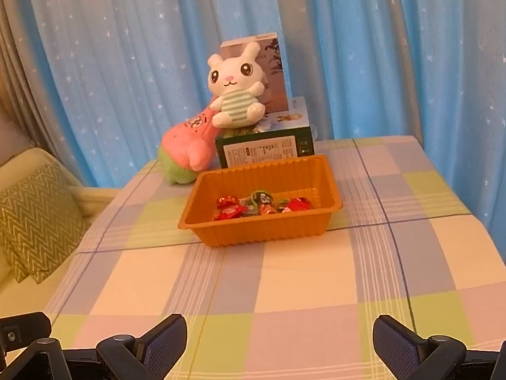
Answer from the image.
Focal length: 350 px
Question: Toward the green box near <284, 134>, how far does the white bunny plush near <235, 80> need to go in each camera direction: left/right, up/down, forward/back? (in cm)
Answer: 10.3 to the right, 11.8 down and 2.4 forward

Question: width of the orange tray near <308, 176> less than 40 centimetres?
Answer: Yes.

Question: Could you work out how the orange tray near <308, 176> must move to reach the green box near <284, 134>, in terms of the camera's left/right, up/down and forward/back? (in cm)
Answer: 4.9 to the left, 8.5 up and 1.9 back

